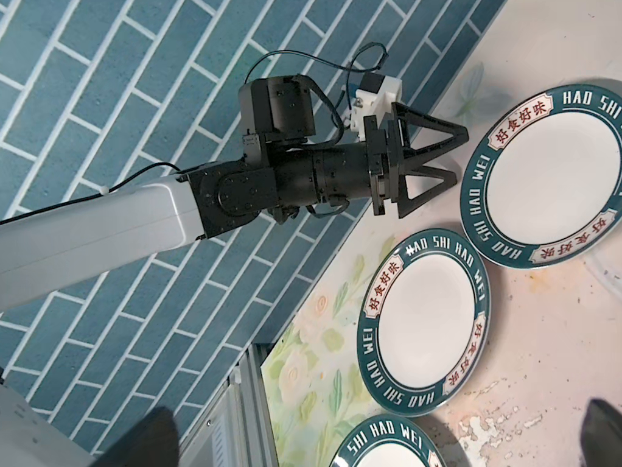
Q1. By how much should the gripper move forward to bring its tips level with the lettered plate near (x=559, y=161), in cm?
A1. approx. 30.9 cm

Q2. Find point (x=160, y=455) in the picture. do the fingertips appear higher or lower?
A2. higher

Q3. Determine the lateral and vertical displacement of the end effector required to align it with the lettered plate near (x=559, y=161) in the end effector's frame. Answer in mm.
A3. right: 188 mm, down: 71 mm

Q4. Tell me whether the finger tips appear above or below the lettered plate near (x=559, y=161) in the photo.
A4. below

